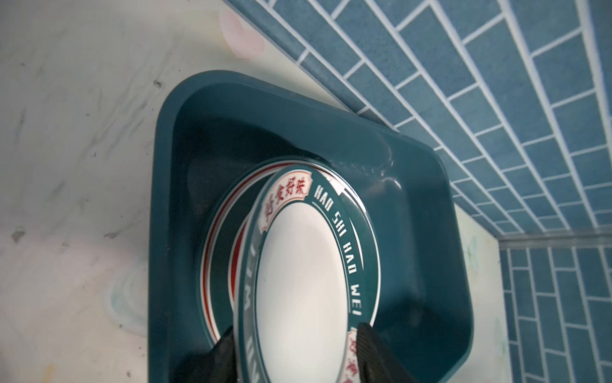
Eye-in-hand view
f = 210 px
Measured along the approach axis, the fingertips are short of the dark teal plastic bin seen at (x=413, y=232) by 0.220 meters.
The dark teal plastic bin seen at (x=413, y=232) lies to the gripper's right.
